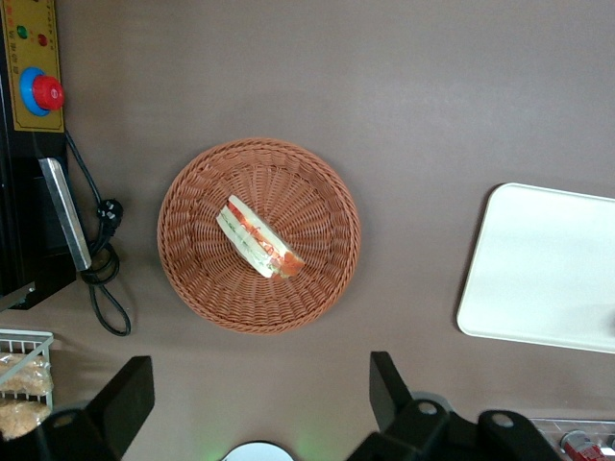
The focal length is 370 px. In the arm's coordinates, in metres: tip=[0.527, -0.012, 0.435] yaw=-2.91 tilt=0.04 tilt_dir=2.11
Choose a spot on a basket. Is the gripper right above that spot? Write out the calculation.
Basket: at (279, 178)
Going straight down, the gripper lands at: (297, 213)
Error right in the picture ≈ -0.026 m
Error up in the picture ≈ 0.054 m
Picture right, in the arm's axes = (cos(yaw), sin(yaw)) = (cos(-2.91), sin(-2.91)) = (-0.973, -0.230)
Picture up, in the arm's axes = (-sin(yaw), cos(yaw)) = (0.230, -0.973)
Move = error right · picture right + error up · picture up = -0.026 · (-0.973, -0.230) + 0.054 · (0.230, -0.973) = (0.038, -0.047) m
Target = tip + move = (0.527, -0.012) + (0.038, -0.047) = (0.565, -0.059) m
Length of the move = √(0.038² + (-0.047)²) = 0.060 m
Lined up (within 0.02 m)? 0.060 ≥ 0.02, so no
